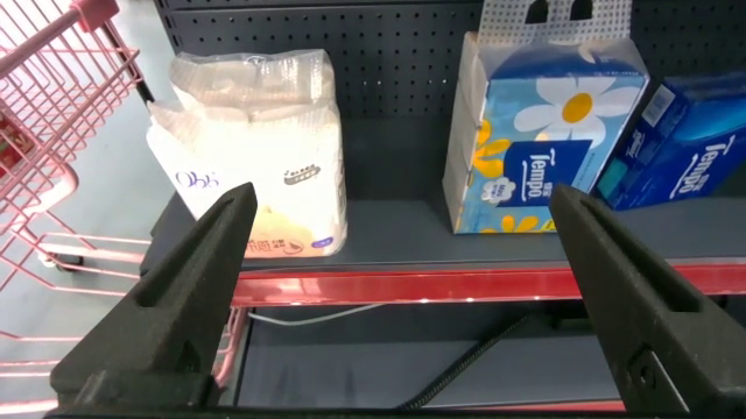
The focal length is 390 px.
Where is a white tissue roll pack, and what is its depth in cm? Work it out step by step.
Position in the image: (258, 151)
Endpoints: (157, 157), (342, 152)
Apparent span = √((342 − 157)² + (157 − 152)²) = 185 px
True span ≈ 15.9 cm
Depth = focal length × true span ÷ apparent span = 390 × 15.9 ÷ 185 = 33.5 cm
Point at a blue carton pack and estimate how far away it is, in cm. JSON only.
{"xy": [548, 128], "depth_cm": 33.8}
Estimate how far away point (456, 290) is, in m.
0.425
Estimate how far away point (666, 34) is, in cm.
52.3
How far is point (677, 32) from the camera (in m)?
0.521
